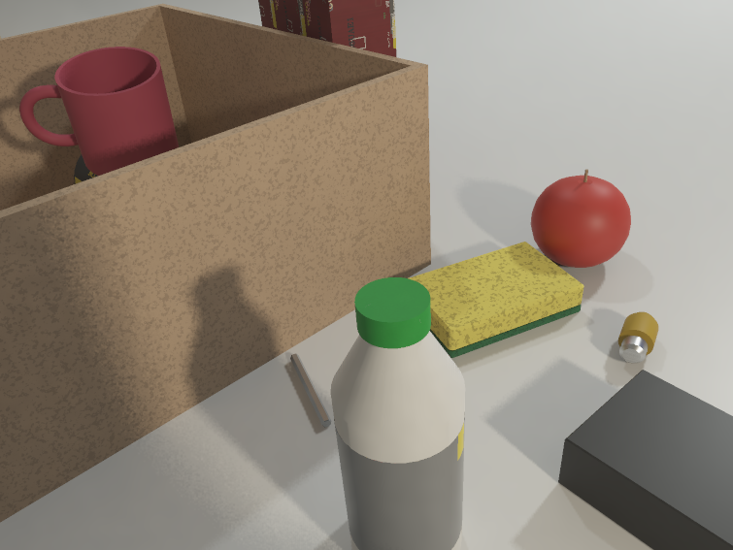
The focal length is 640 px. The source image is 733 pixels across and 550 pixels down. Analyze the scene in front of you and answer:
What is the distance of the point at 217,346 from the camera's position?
0.43 metres

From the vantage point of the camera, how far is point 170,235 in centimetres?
37.0

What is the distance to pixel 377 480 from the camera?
27.5 centimetres

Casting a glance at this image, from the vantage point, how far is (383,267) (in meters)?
0.51

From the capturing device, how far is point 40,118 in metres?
0.67

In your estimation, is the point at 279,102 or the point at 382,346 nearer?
the point at 382,346

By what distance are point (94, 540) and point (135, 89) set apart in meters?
0.33

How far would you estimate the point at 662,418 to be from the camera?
13.66 inches

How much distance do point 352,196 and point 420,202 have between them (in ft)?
0.25

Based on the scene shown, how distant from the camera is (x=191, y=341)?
0.41m

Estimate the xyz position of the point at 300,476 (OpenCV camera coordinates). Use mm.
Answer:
(-39, 118, 377)

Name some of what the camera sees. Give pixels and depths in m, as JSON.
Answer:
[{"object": "bottle", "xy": [400, 433], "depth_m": 0.256}, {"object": "mug", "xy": [109, 116], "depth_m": 0.507}, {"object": "plug", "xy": [638, 337], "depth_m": 0.429}]

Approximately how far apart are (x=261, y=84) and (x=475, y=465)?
41.5 cm

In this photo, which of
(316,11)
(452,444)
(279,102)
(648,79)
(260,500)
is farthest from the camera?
(648,79)

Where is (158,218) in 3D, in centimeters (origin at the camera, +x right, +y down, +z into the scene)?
(-11.6, -3.1, 36.0)

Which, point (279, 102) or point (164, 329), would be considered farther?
point (279, 102)

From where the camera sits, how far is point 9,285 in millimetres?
319

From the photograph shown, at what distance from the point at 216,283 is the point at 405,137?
175 mm
